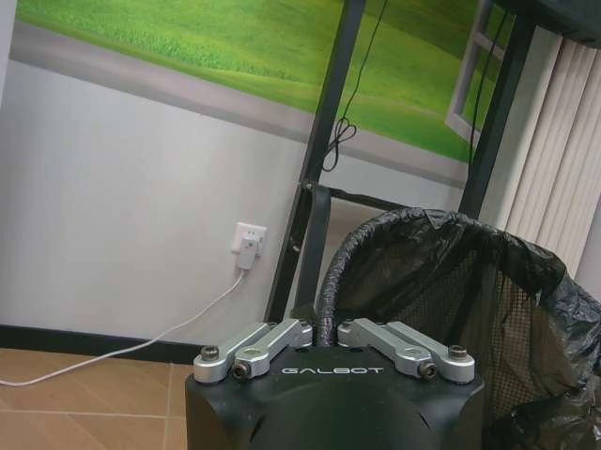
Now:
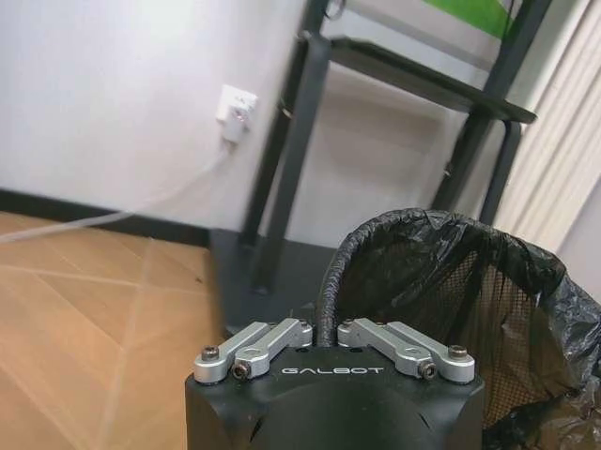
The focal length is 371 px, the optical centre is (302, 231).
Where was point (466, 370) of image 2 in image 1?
moved
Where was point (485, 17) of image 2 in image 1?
[452, 148]
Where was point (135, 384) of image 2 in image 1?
out of view
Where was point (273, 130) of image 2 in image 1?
[284, 261]
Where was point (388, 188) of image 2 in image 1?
hidden
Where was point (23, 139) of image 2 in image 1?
[60, 282]
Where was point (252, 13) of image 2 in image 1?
[259, 164]
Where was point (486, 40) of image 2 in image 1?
[456, 165]
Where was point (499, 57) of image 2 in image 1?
[469, 177]
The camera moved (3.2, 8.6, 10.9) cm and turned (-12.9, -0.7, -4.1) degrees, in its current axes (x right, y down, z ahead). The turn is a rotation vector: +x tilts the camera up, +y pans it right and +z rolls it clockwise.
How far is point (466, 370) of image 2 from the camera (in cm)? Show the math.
Same point in image 1: it moved, so can't triangulate
Depth by eye ≈ 13.0 cm
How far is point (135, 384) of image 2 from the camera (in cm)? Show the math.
Same point in image 1: out of view, so can't triangulate
Depth by eye ≈ 55.8 cm
